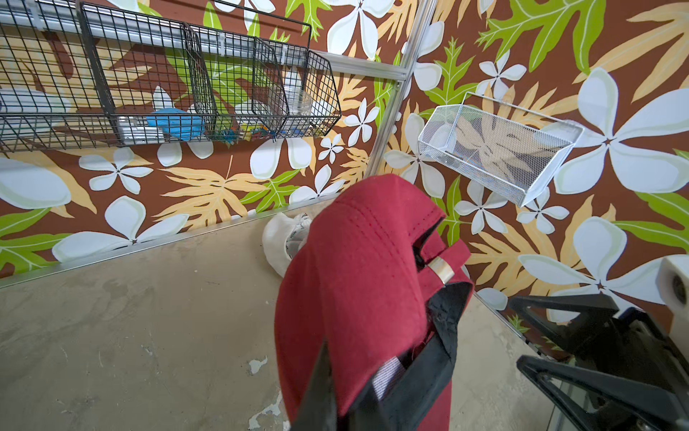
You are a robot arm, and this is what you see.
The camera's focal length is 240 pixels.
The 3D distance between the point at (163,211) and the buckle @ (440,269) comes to 59.7 centimeters.
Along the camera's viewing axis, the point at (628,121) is 42.7 centimeters out.
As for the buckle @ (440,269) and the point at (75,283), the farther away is the point at (75,283).
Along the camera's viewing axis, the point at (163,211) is 54.3 centimeters out.
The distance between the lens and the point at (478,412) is 44.0 centimeters.
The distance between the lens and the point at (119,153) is 43.5 centimeters.
